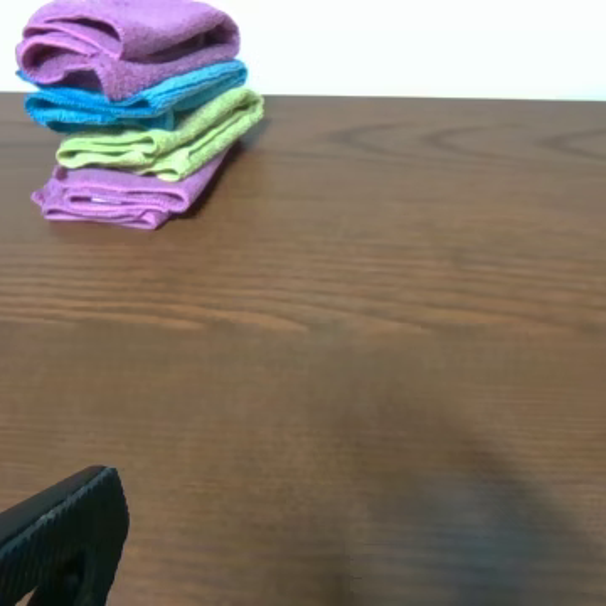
Range to the lime-green cloth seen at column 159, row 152 in cm? Return JSON.

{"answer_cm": 39.1}

Compute the lateral displacement of the lime-green cloth from the center of the fingertips. In cm, please. Return JSON. Count left as positive.

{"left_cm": 15.3}

